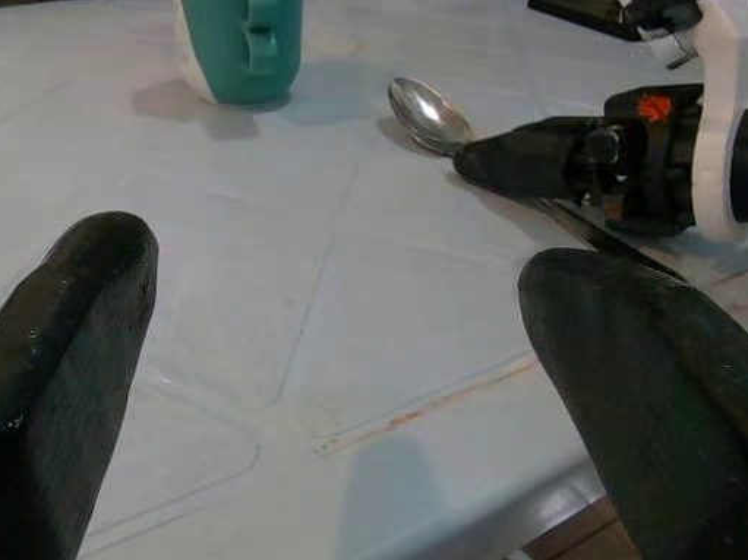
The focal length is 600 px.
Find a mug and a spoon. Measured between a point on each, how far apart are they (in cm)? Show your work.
Mug: at (246, 15), depth: about 32.8 cm
Spoon: at (425, 113), depth: about 33.7 cm
Difference in the image plane: about 11.3 cm
Depth difference = 33.7 - 32.8 = 0.9 cm
Total distance = sqrt(difference in the image plane^2 + depth difference^2) = sqrt(11.3^2 + 0.9^2) = 11.3 cm
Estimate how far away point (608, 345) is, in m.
0.079
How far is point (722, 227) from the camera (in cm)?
22.3
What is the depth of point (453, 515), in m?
0.157
